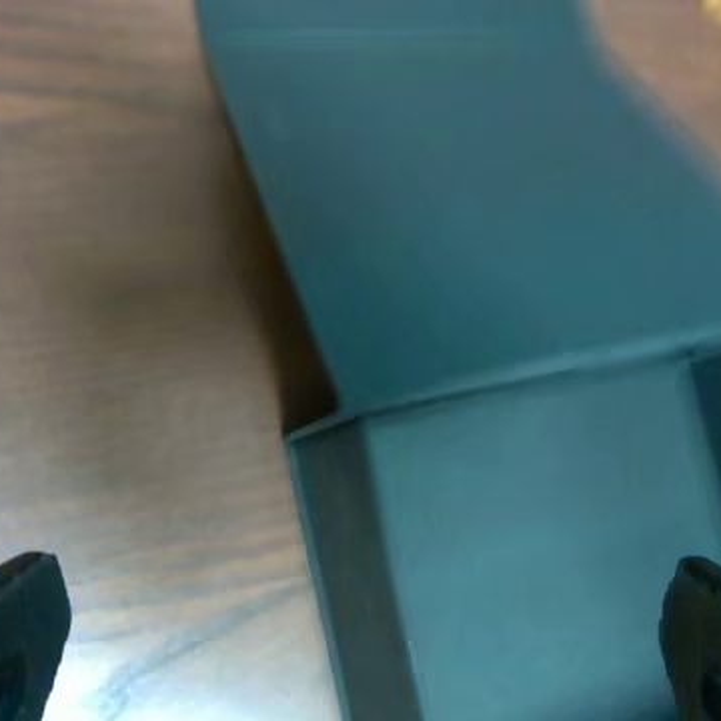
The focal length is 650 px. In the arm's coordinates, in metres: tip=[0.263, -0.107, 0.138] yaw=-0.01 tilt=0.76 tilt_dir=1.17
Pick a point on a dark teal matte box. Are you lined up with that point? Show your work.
Dark teal matte box: pixel (591, 427)
Where the gripper would land if lowered straight down: (213, 545)
Gap right in the image ≈ 0.165 m
Gap up in the image ≈ 0.050 m
Image right, in the arm's axes = (cos(yaw), sin(yaw)) = (cos(-0.01), sin(-0.01)) = (1.000, -0.010)
Image up, in the arm's axes = (-sin(yaw), cos(yaw)) = (0.010, 1.000)
Move = gap right * image right + gap up * image up = 0.165 * (1.000, -0.010) + 0.050 * (0.010, 1.000) = (0.166, 0.048) m
Target = tip + move = (0.263, -0.107) + (0.166, 0.048) = (0.429, -0.059) m
Length of the move = sqrt(0.166^2 + 0.048^2) = 0.173 m
Lined up (within 0.02 m)? 0.173 >= 0.02, so no
